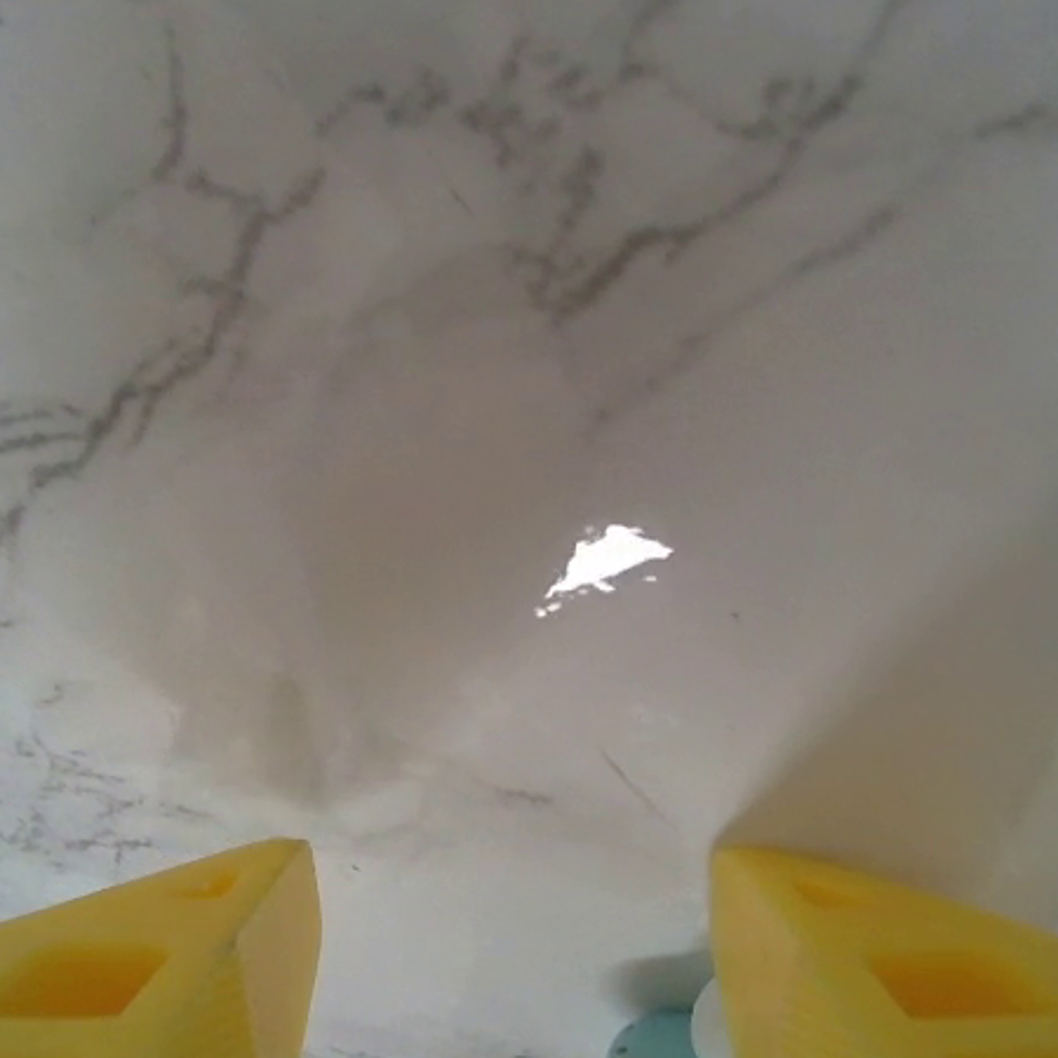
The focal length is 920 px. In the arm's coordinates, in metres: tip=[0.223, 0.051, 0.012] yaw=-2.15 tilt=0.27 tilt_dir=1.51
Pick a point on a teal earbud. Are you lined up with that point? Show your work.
Teal earbud: pixel (664, 1054)
Where the gripper would land: (535, 847)
Error right in the image: about 0.017 m
Error up in the image: about -0.027 m
Image right, in the arm's axes = (cos(yaw), sin(yaw)) = (cos(-2.15), sin(-2.15)) = (-0.547, -0.837)
Image up, in the arm's axes = (-sin(yaw), cos(yaw)) = (0.837, -0.547)
Move = error right * image right + error up * image up = 0.017 * (-0.547, -0.837) + (-0.027) * (0.837, -0.547) = (-0.032, 0.001) m
Goal = tip + move = (0.223, 0.051) + (-0.032, 0.001) = (0.191, 0.052) m
Distance to move = sqrt((-0.032)^2 + 0.001^2) = 0.032 m
Lined up (within 0.02 m)? 0.032 >= 0.02, so no
